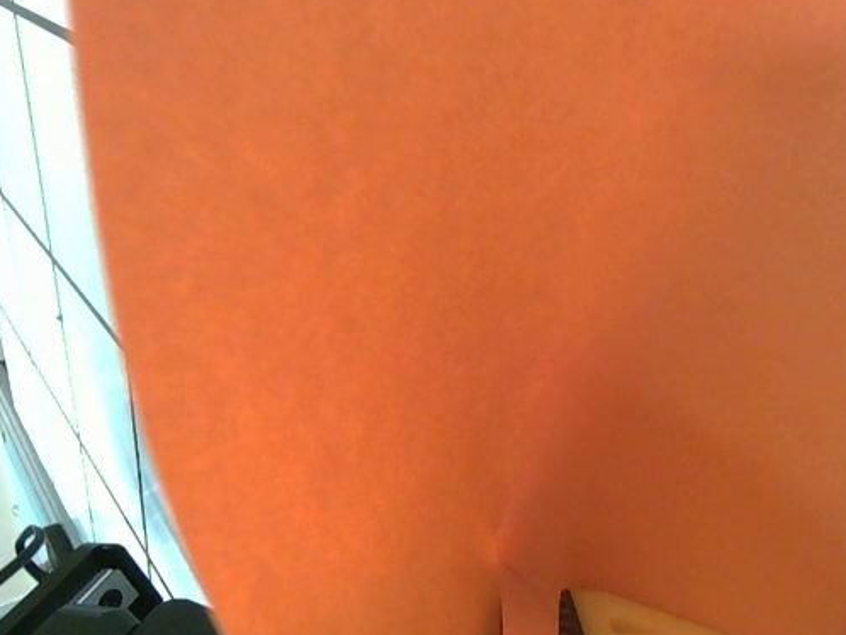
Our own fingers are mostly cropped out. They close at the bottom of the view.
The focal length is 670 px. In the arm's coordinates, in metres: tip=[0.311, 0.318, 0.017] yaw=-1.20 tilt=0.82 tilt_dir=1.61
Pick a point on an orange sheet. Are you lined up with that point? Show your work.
Orange sheet: at (627, 280)
Spot straight below the gripper: (527, 628)
Error right in the picture ~ 0.016 m
Error up in the picture ~ 0.049 m
Picture right, in the arm's axes = (cos(yaw), sin(yaw)) = (cos(-1.20), sin(-1.20)) = (0.362, -0.932)
Picture up, in the arm's axes = (-sin(yaw), cos(yaw)) = (0.932, 0.362)
Move = error right * picture right + error up * picture up = 0.016 * (0.362, -0.932) + 0.049 * (0.932, 0.362) = (0.051, 0.003) m
New position = tip + move = (0.311, 0.318) + (0.051, 0.003) = (0.362, 0.321) m
Length of the move = sqrt(0.051**2 + 0.003**2) = 0.051 m
Lined up (within 0.02 m)? 0.051 >= 0.02, so no
